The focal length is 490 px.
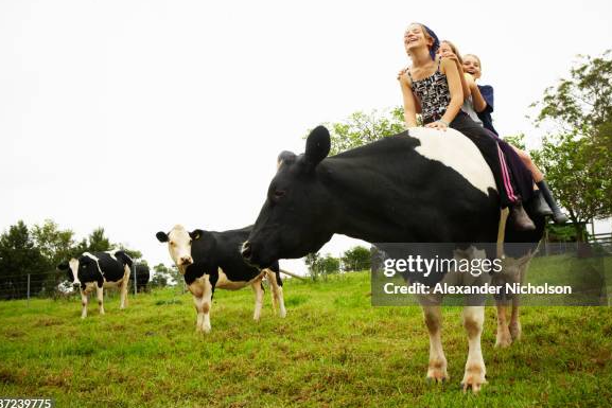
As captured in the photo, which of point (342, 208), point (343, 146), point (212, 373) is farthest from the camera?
point (343, 146)

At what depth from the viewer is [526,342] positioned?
5.35 m

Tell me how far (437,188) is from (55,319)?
13.6m

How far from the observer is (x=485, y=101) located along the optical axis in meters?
5.00

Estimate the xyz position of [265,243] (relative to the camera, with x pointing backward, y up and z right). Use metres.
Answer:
(-3.59, -0.29, -0.29)

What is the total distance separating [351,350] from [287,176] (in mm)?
2938

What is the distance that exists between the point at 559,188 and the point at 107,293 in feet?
76.7

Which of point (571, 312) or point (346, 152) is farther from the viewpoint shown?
point (571, 312)

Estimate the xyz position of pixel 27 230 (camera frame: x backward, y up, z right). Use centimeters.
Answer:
(-5017, -269, -2836)

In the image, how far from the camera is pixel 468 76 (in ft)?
15.7

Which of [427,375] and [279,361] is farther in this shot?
[279,361]

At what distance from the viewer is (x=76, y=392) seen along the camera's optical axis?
16.6 ft

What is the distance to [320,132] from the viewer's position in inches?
144

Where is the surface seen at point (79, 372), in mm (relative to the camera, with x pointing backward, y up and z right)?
(-6075, -2078, -2796)

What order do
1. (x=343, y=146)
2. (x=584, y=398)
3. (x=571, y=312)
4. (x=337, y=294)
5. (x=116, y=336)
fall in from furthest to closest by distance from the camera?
(x=343, y=146), (x=337, y=294), (x=116, y=336), (x=571, y=312), (x=584, y=398)

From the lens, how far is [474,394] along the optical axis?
354cm

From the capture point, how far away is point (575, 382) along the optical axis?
11.4ft

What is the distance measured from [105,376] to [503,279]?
4.59 m

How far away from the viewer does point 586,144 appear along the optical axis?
2603cm

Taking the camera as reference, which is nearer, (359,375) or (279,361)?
(359,375)

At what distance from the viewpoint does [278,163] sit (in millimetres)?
3930

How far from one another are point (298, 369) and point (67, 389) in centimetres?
249

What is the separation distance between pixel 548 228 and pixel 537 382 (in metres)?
25.8
